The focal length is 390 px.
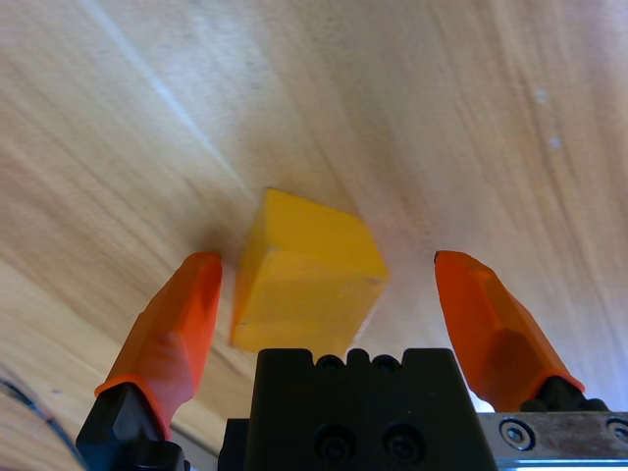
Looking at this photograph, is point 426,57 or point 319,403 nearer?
point 319,403

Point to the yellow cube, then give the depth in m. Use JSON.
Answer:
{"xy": [305, 280], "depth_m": 0.112}

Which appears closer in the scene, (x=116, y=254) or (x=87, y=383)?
(x=116, y=254)

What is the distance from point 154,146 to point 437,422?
11.3 centimetres

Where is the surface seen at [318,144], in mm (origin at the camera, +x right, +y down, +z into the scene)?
(2, -33, 130)

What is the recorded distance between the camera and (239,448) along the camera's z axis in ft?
0.245

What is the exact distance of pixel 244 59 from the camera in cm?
11.4

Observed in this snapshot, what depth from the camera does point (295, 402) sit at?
70 millimetres

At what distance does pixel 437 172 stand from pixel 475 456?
0.100m

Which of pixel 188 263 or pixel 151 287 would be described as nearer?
pixel 188 263

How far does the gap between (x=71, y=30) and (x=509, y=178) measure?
150mm

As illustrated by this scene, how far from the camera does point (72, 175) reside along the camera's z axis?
5.01 inches

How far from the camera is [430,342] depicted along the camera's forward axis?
7.31 inches

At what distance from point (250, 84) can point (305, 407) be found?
0.309 feet

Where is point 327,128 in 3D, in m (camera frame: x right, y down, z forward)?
(0.004, -0.038, 0.127)

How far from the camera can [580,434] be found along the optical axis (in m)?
0.075

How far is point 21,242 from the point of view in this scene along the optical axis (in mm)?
138

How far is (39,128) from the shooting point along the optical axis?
0.389ft
